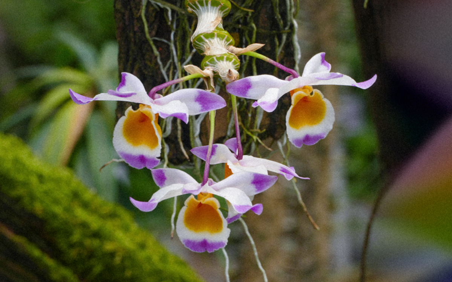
Looking at this photo, is the thin hanging root at (295,187) or the purple-tipped petal at (254,86) farther from where the picture was taken?

the thin hanging root

What's the as-the-crow-flies distance from the thin hanging root at (295,187) to the dried papery sheath at (213,42)? Roughly is fine.

7 cm

I need the length of the orchid flower at (145,119). Roughly is fine.

5 cm

